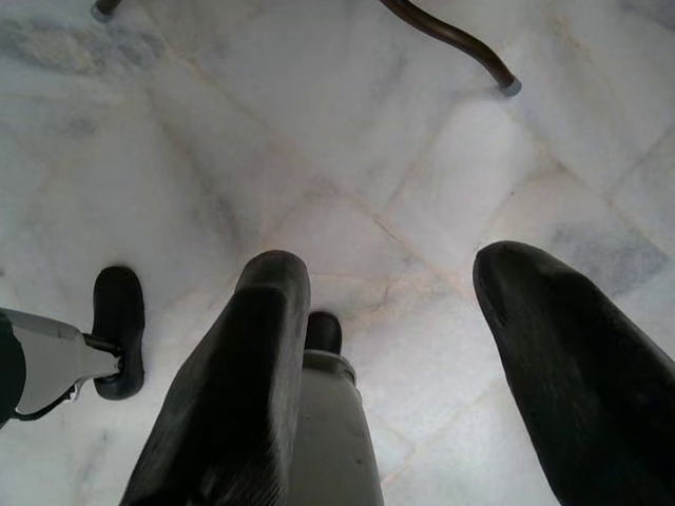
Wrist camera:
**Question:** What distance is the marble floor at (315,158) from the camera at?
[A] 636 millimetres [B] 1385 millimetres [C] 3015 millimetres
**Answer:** A

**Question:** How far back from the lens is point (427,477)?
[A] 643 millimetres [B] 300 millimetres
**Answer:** A

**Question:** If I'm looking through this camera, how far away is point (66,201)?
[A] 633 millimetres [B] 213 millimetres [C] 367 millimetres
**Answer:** A

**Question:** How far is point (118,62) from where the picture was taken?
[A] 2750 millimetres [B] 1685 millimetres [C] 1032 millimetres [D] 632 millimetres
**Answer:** D

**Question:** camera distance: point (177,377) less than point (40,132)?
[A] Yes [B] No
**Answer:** A

